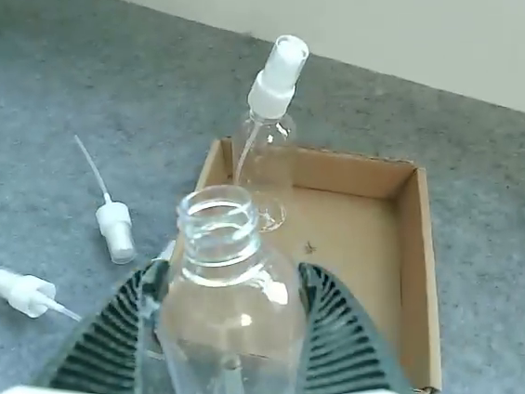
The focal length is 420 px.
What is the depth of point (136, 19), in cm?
50.0
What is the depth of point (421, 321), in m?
0.239
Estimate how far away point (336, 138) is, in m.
0.377
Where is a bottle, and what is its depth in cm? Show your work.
Position in the image: (265, 136)
Edges: (239, 128), (294, 135)
Size in the image = √((294 − 239)² + (135 − 128)²) = 55 px
True size ≈ 3.4 cm
Depth = focal length × true size / size in the image = 420 × 3.4 / 55 = 26.0 cm
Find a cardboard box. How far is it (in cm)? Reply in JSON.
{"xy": [358, 222], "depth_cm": 31.8}
